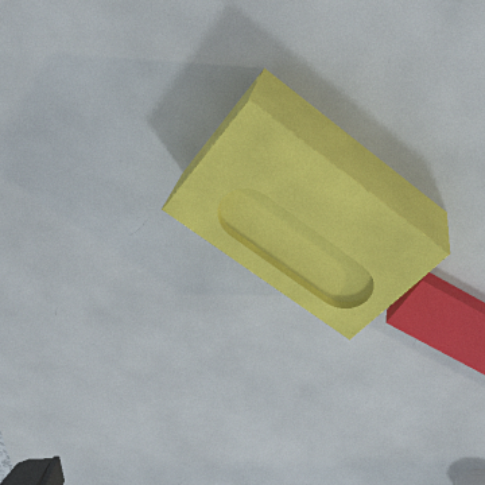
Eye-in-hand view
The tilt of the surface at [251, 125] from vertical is 90°.
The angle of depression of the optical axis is 55°.
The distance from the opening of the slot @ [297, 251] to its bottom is 0.5 cm.
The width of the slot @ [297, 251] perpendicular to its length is 2.8 cm.
